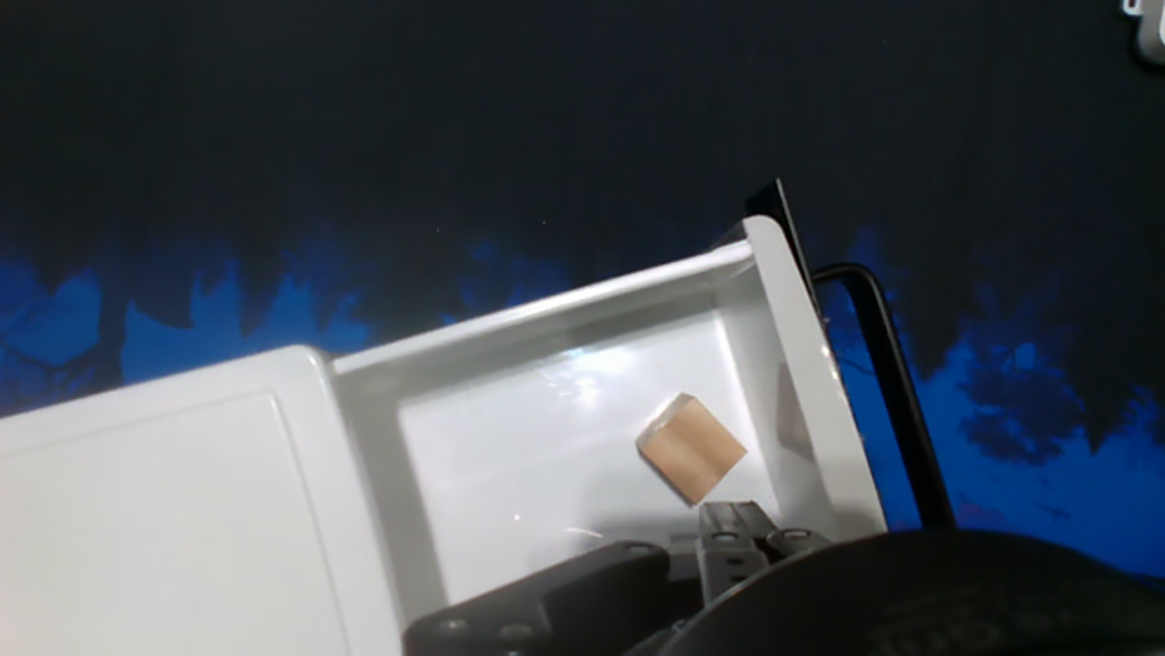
### Any idea how wide the wooden block is? In mm, please. No need to be exact. Leave out the unit.
33

